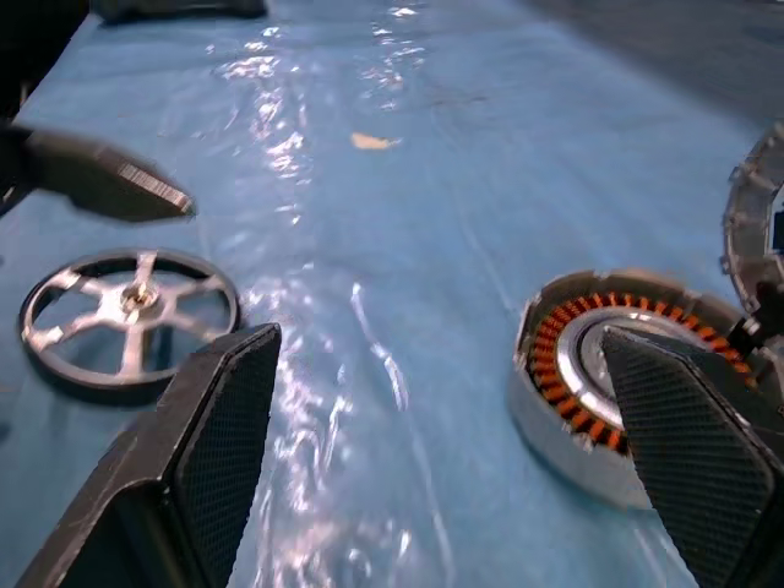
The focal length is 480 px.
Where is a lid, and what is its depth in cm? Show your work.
Pixel: (752, 260)
Endpoints: (752, 148), (752, 312)
Apparent size = 312 − 148 = 164 px
Real size ≈ 5.5 cm
Depth = focal length × real size ÷ apparent size = 480 × 5.5 ÷ 164 = 16.1 cm
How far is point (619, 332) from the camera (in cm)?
9.8
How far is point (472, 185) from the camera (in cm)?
30.3
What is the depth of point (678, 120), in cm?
35.3
